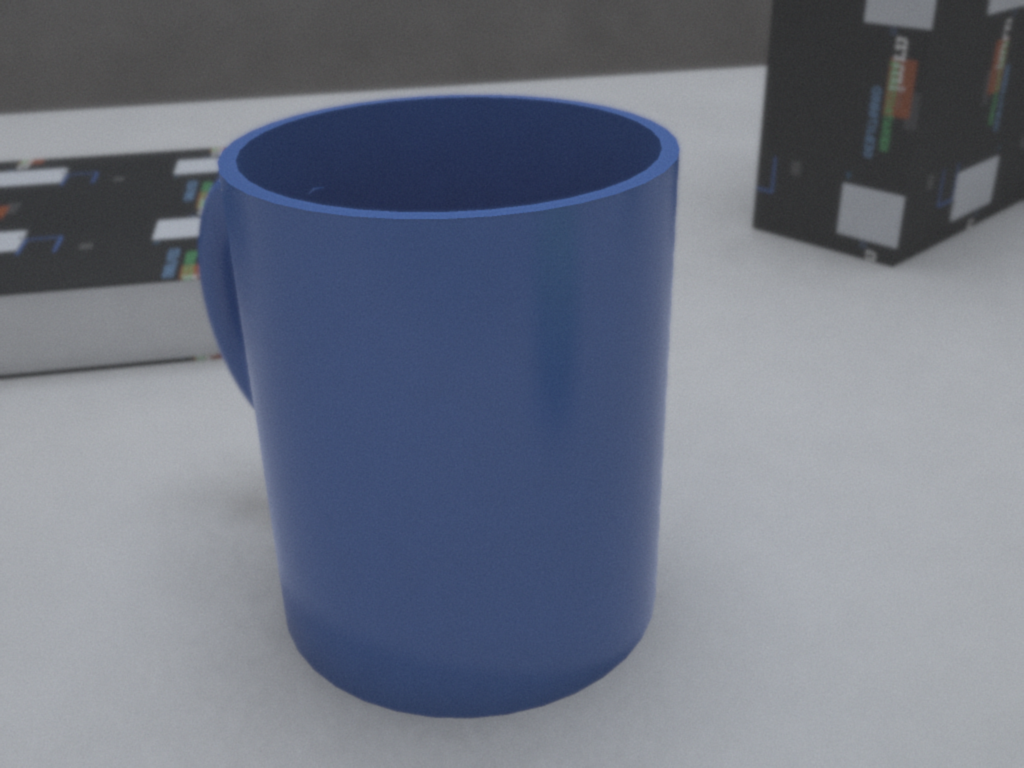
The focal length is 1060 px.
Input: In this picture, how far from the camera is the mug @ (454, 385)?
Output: Somewhere near 15.8 cm.
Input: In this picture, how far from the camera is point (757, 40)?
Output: Somewhere near 81.5 cm.
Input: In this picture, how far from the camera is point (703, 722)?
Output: Somewhere near 18.8 cm.
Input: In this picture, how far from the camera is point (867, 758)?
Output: Somewhere near 18.0 cm.
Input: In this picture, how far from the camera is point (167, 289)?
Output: Somewhere near 31.0 cm.
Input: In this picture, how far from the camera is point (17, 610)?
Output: Somewhere near 21.9 cm.
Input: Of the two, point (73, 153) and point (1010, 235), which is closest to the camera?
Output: The closer one is point (1010, 235).
